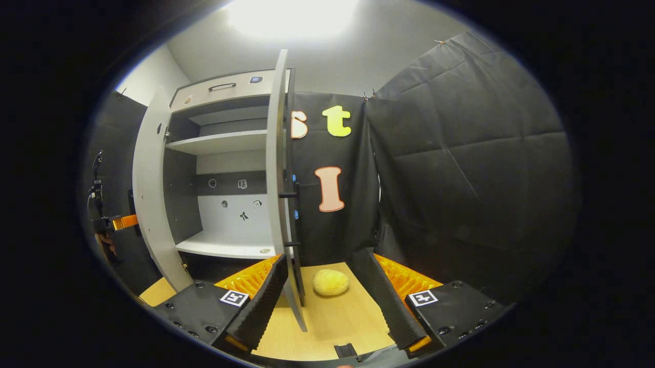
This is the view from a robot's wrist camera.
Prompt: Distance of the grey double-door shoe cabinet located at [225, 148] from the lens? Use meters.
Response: 0.578 m.

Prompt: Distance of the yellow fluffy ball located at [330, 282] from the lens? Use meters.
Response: 0.611 m.

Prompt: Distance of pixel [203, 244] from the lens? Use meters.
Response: 0.504 m.

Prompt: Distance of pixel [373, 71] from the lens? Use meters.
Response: 1.128 m.

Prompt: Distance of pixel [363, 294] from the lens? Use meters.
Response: 0.593 m.

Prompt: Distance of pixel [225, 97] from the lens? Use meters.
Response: 0.399 m.

